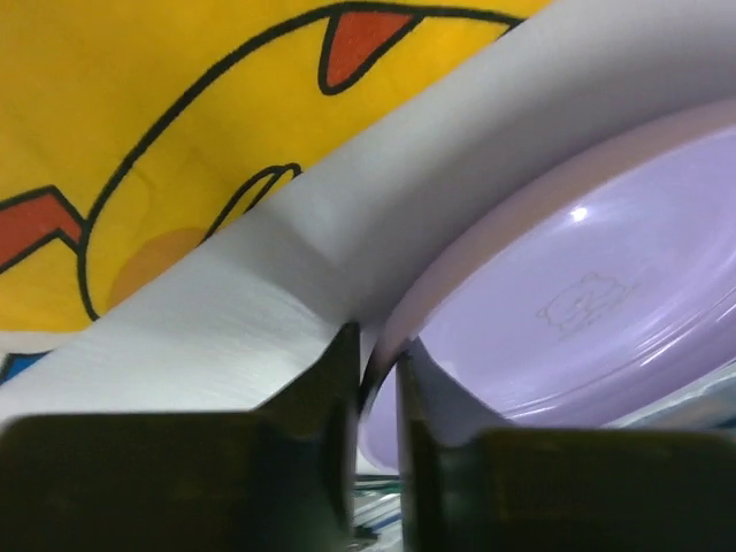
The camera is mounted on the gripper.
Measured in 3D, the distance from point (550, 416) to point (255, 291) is 17.3cm.
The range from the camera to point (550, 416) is 22.6cm.
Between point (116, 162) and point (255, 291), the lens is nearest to point (116, 162).
